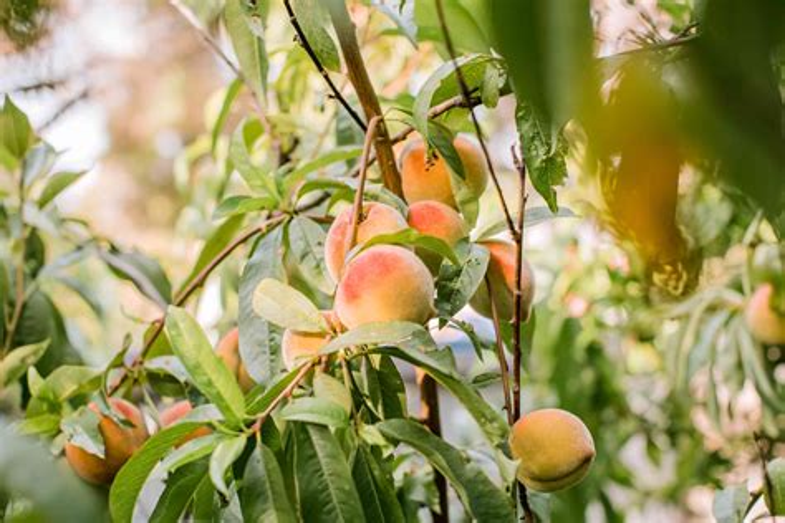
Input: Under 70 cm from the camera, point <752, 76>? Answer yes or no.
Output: yes
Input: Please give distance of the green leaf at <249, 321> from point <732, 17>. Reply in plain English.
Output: The distance is about 58.2 cm.
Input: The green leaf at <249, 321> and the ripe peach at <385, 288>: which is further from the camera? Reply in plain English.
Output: The green leaf is farther.
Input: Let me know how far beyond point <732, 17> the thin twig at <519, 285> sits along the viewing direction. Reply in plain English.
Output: 45.6 cm farther.
